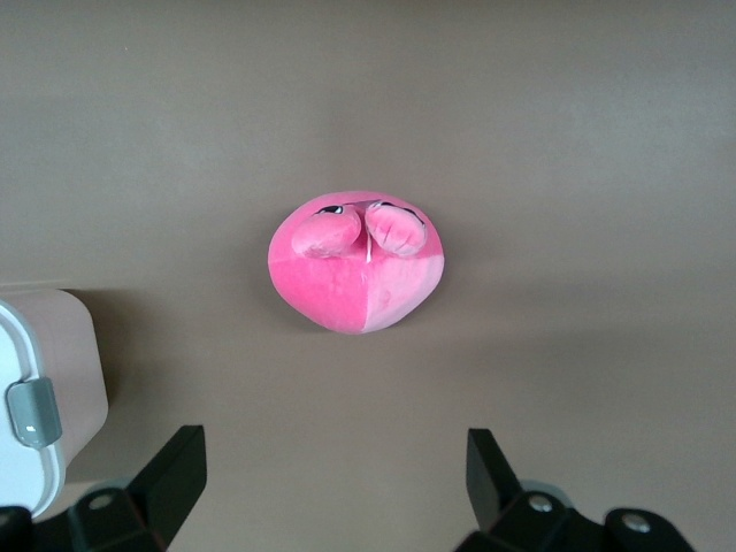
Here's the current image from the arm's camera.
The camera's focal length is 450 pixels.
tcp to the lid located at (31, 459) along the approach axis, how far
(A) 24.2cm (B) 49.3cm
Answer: (A) 24.2cm
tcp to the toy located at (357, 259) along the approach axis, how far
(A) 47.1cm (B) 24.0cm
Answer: (B) 24.0cm
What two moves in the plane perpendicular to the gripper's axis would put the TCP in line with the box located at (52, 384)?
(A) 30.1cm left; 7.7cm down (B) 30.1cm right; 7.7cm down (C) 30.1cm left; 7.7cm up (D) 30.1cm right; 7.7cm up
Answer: (A) 30.1cm left; 7.7cm down
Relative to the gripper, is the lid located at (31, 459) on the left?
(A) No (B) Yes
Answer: (B) Yes
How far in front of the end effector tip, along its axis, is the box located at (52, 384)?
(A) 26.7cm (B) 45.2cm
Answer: (A) 26.7cm
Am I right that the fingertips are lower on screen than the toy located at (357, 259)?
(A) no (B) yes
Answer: (B) yes
